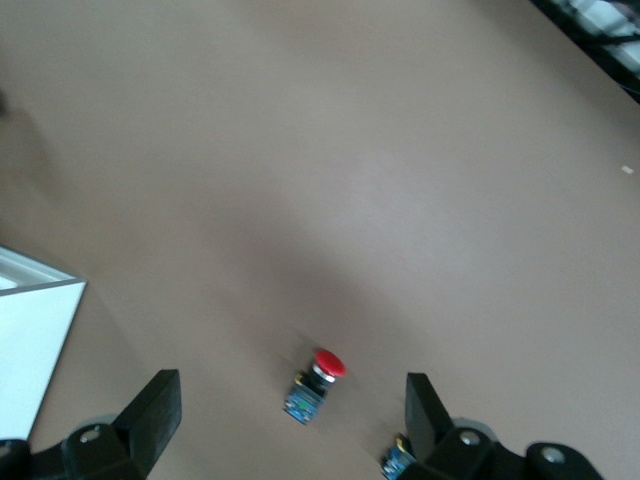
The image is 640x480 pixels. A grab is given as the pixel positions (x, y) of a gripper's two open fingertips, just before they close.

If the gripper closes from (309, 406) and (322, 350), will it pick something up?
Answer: No

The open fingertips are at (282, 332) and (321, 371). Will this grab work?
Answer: No

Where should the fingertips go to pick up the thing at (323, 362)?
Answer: [[292, 367], [333, 397]]

